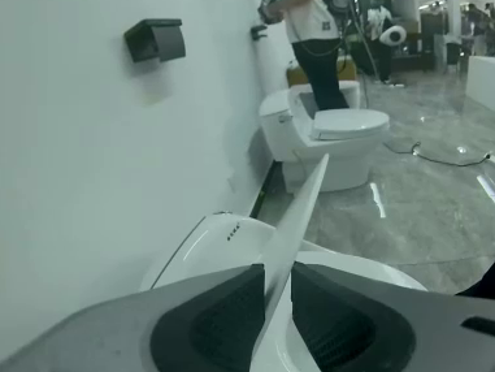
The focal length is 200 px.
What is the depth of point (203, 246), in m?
0.373
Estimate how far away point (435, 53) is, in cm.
339.3
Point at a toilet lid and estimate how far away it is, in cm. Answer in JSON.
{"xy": [334, 125], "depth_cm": 105.4}
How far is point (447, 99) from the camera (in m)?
2.111
